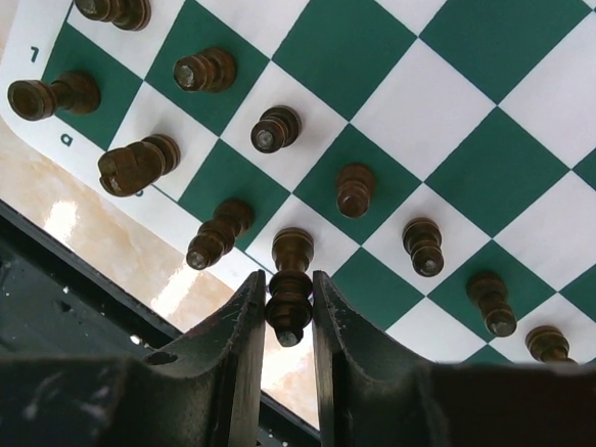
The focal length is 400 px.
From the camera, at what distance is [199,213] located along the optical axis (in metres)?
0.18

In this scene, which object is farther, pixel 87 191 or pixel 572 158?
pixel 87 191

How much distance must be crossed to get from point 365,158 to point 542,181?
0.07 meters

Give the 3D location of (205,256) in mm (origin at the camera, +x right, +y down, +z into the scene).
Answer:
(-32, 11, 141)

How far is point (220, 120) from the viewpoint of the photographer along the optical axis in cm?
16.1

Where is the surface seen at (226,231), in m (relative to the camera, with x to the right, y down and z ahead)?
(-0.027, 0.003, 0.152)

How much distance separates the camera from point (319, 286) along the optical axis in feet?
0.41

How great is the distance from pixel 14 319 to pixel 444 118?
24.6 cm

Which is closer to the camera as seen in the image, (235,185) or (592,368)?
(592,368)

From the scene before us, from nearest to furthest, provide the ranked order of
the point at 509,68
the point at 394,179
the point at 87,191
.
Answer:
the point at 509,68, the point at 394,179, the point at 87,191

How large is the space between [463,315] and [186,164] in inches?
5.42

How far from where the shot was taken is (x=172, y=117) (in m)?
0.16

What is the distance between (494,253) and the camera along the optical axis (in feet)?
0.53

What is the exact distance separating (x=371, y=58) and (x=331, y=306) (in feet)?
0.30

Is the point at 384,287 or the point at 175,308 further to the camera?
the point at 175,308

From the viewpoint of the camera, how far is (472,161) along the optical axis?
0.15 metres

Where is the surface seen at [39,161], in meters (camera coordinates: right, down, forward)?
(-0.120, -0.029, 0.185)

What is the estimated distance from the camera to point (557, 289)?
0.16 metres

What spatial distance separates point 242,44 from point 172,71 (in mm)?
31

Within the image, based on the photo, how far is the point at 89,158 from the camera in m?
0.18

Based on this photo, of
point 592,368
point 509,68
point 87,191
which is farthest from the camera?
point 87,191

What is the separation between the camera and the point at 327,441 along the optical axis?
8.2 centimetres

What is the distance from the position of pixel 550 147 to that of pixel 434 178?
41mm
